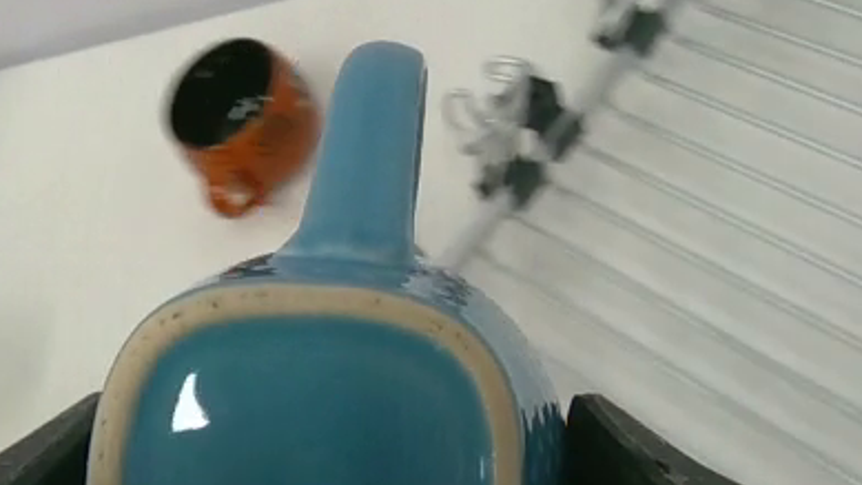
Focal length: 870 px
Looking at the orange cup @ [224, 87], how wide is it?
I'd estimate 7 centimetres.
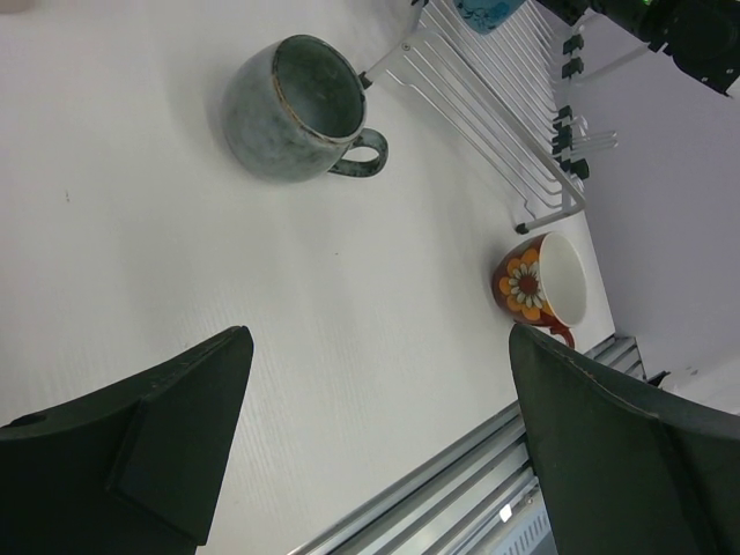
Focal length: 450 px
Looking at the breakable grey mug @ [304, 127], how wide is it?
I'd estimate 11 centimetres.
